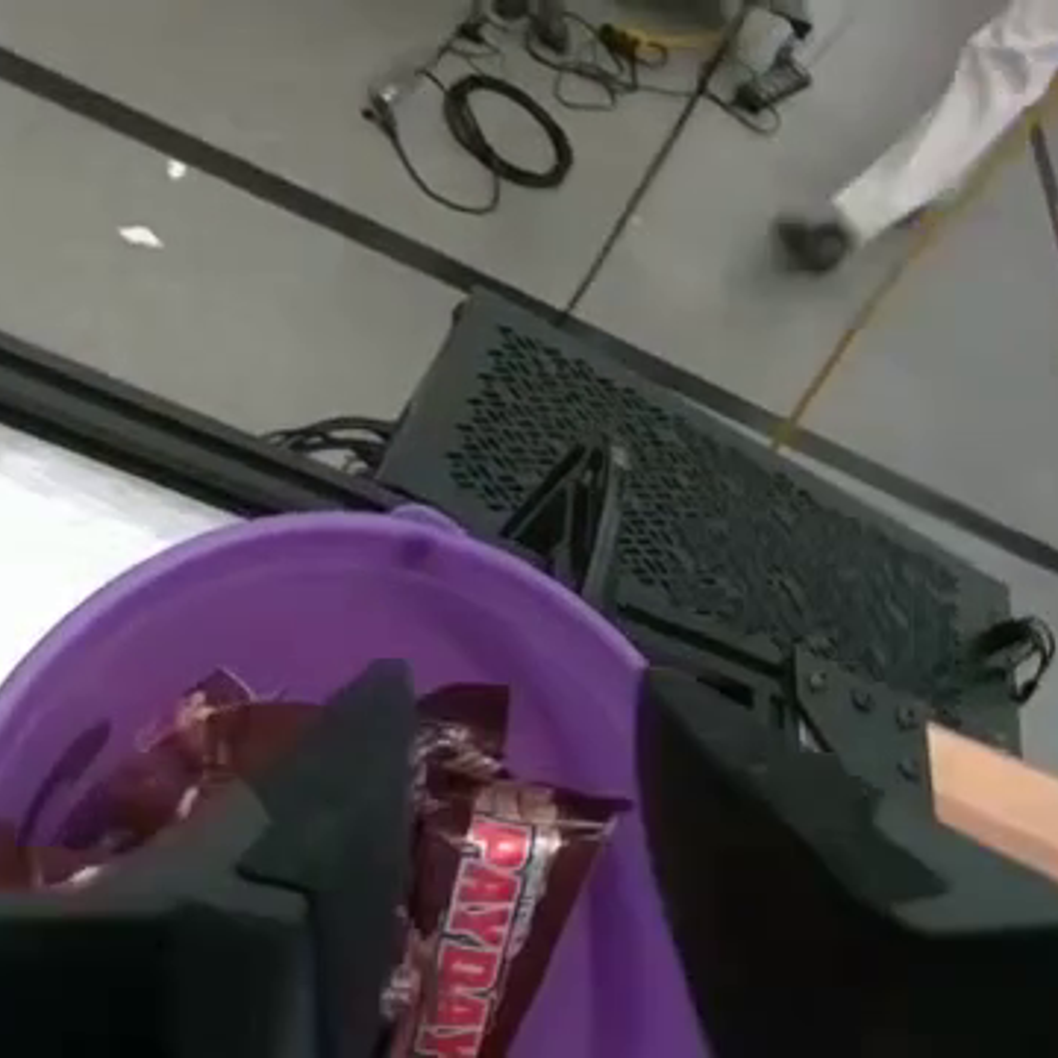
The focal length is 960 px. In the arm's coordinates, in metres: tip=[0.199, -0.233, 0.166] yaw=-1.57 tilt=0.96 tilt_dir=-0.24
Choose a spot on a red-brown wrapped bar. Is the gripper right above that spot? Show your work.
Red-brown wrapped bar: at (483, 883)
Where the gripper would land: (254, 945)
Gap right in the image ≈ 0.026 m
Gap up in the image ≈ -0.002 m
Image right, in the arm's axes = (cos(yaw), sin(yaw)) = (cos(-1.57), sin(-1.57)) = (0.001, -1.000)
Image up, in the arm's axes = (-sin(yaw), cos(yaw)) = (1.000, 0.001)
Move = gap right · image right + gap up · image up = 0.026 · (0.001, -1.000) + (-0.002) · (1.000, 0.001) = (-0.002, -0.026) m
Goal = tip + move = (0.199, -0.233) + (-0.002, -0.026) = (0.197, -0.259) m
Length of the move = √((-0.002)² + (-0.026)²) = 0.026 m
Lined up (within 0.02 m)? 0.026 ≥ 0.02, so no
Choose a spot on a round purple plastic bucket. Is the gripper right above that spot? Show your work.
Round purple plastic bucket: at (57, 733)
Where the gripper would land: (254, 945)
Gap right in the image ≈ -0.054 m
Gap up in the image ≈ 0.016 m
Image right, in the arm's axes = (cos(yaw), sin(yaw)) = (cos(-1.57), sin(-1.57)) = (0.001, -1.000)
Image up, in the arm's axes = (-sin(yaw), cos(yaw)) = (1.000, 0.001)
Move = gap right · image right + gap up · image up = -0.054 · (0.001, -1.000) + 0.016 · (1.000, 0.001) = (0.016, 0.054) m
Goal = tip + move = (0.199, -0.233) + (0.016, 0.054) = (0.215, -0.179) m
Length of the move = √(0.016² + 0.054²) = 0.056 m
Lined up (within 0.02 m)? 0.056 ≥ 0.02, so no
